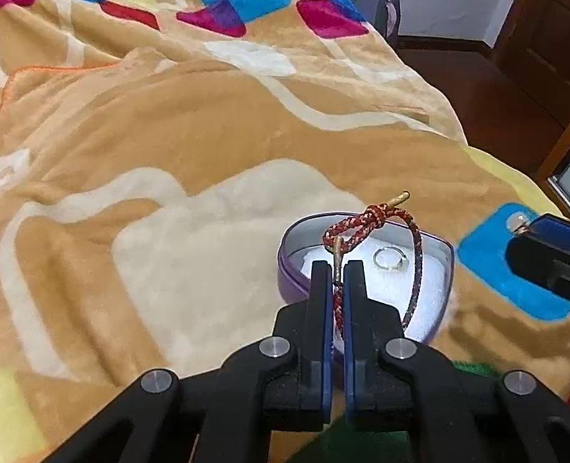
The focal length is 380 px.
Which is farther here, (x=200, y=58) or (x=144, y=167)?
(x=200, y=58)

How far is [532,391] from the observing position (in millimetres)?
60

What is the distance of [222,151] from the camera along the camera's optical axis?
0.27 metres

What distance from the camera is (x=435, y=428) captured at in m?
0.06

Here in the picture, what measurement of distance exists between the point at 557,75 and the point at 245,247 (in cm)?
194.7

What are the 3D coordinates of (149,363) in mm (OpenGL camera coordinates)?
(-74, -72, -189)

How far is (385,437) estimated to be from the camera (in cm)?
16.9

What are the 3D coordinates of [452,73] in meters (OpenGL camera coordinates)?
(0.826, 0.778, -1.652)

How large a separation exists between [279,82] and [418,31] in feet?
5.67

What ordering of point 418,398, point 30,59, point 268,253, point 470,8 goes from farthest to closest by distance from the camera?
point 470,8
point 30,59
point 268,253
point 418,398

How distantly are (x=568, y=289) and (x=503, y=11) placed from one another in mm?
2234

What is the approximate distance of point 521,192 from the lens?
0.967ft

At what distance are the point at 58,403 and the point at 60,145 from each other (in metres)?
0.20

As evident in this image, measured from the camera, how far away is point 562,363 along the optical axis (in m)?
0.18

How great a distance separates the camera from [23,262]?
0.640 ft

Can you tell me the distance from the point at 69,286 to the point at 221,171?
0.13m

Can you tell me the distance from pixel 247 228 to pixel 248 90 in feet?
0.42

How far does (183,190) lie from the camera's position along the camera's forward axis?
0.25 m

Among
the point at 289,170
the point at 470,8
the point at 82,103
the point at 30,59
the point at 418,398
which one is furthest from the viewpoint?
the point at 470,8

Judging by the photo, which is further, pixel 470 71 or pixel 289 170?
pixel 470 71

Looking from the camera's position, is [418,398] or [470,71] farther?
[470,71]

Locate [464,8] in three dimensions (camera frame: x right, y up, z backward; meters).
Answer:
(0.927, 1.163, -1.601)

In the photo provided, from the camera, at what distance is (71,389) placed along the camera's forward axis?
0.15m
